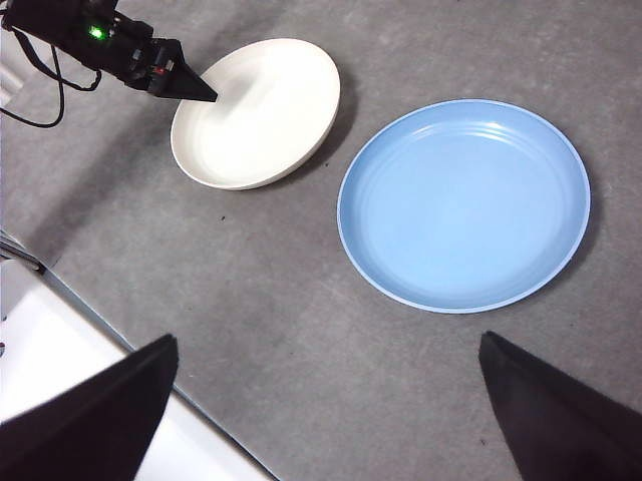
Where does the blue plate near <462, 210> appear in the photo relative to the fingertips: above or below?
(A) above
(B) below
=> A
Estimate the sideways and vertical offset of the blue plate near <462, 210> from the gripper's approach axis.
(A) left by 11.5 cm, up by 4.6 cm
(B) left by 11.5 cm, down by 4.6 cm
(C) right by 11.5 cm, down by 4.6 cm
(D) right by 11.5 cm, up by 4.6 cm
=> C
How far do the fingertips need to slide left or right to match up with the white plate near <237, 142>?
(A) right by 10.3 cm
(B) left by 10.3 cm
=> B
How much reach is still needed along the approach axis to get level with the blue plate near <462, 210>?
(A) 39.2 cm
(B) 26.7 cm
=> B
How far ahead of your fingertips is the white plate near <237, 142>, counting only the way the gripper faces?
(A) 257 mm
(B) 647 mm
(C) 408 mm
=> C
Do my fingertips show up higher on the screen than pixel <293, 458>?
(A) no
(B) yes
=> B
